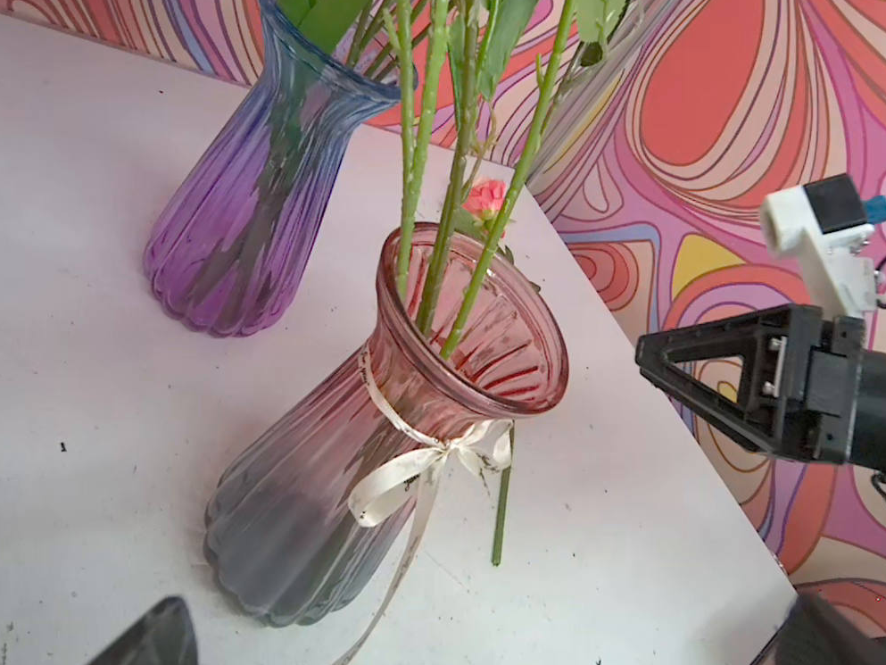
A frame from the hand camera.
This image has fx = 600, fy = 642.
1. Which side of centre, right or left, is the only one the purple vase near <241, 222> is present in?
left
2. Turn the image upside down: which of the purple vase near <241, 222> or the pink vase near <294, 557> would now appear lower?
the purple vase
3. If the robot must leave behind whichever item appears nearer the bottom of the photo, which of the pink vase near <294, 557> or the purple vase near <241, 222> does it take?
the purple vase
